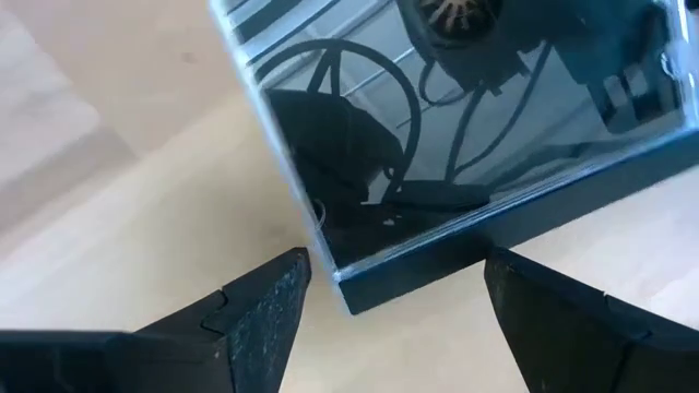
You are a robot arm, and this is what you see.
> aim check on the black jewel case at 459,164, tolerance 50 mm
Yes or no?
yes
